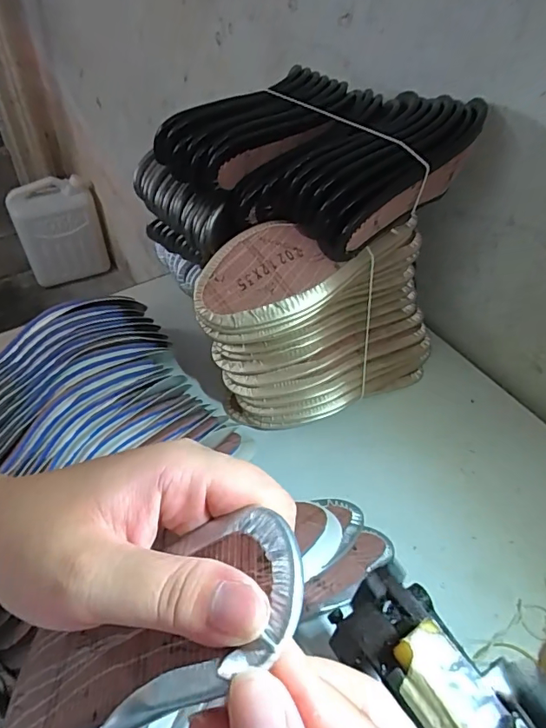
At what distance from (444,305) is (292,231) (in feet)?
0.889

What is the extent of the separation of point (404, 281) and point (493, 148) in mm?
139

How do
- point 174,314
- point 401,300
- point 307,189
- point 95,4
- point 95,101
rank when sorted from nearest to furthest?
point 307,189, point 401,300, point 174,314, point 95,4, point 95,101

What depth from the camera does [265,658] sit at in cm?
13.5

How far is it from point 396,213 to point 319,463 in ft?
0.759

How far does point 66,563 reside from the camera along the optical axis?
5.98 inches

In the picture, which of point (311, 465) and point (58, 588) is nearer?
point (58, 588)

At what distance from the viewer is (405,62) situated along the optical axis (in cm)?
47.4

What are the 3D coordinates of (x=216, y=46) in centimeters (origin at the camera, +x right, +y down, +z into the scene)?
(-8.5, -47.8, 72.7)

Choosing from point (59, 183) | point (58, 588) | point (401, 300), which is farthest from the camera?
point (59, 183)

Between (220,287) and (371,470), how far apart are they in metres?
0.225

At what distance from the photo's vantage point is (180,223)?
0.454m

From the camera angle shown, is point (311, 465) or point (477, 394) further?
point (477, 394)

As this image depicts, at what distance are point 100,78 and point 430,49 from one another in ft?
3.437

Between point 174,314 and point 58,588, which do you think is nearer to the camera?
point 58,588

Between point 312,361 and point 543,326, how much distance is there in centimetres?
22.7

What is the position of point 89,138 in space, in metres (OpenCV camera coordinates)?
(-0.543, -0.669, 1.440)

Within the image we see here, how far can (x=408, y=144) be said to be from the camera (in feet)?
1.188

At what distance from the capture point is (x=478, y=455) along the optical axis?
47.6 centimetres

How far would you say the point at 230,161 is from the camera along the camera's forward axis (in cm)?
36.7

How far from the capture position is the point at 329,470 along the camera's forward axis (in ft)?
1.495

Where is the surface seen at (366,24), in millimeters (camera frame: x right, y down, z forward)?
(96, -347, 491)

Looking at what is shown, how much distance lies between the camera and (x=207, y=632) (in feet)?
0.460
